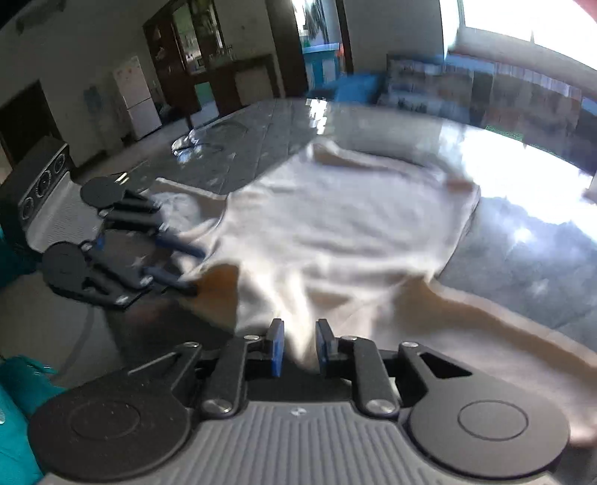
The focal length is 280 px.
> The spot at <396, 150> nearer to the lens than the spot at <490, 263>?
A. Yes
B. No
B
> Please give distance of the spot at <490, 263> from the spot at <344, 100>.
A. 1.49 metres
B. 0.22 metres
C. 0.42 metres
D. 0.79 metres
A
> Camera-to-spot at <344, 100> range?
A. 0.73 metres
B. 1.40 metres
B
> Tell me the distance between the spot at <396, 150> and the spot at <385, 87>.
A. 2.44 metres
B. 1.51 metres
B
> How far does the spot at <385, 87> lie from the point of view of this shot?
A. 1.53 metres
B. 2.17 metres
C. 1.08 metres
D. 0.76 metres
A
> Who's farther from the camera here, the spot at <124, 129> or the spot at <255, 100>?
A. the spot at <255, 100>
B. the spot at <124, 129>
B
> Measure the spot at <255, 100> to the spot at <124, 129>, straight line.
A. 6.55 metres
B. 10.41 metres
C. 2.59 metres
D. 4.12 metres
C
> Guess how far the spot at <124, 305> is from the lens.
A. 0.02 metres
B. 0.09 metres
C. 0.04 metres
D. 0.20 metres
D
